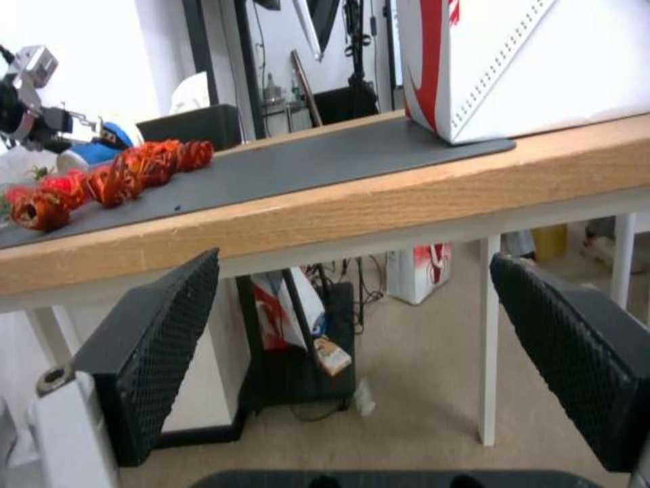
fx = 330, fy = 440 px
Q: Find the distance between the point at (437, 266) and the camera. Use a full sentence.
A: The image puts the point at (437, 266) at a depth of 1.65 m.
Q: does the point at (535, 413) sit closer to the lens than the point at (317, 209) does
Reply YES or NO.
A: NO
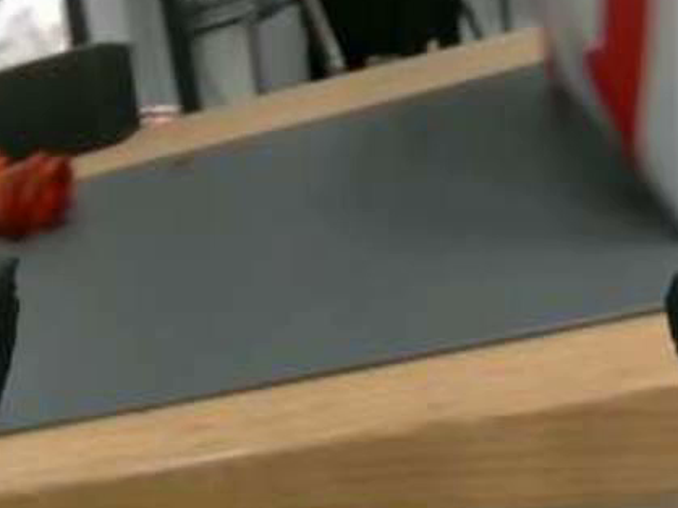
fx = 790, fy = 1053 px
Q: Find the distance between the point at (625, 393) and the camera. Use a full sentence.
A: The image puts the point at (625, 393) at a depth of 0.19 m.
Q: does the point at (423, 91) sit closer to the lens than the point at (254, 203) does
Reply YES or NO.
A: NO
